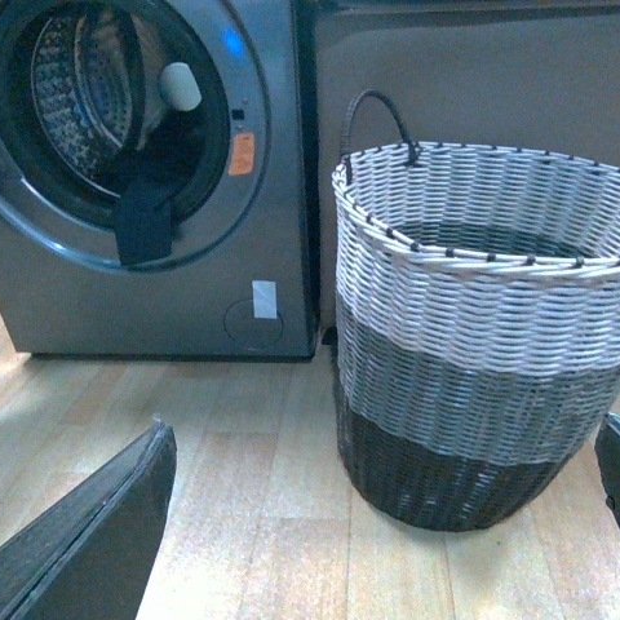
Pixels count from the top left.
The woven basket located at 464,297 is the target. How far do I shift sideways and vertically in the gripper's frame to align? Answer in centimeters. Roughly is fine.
12cm right, 16cm down
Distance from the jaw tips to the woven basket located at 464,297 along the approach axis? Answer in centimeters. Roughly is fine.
37cm
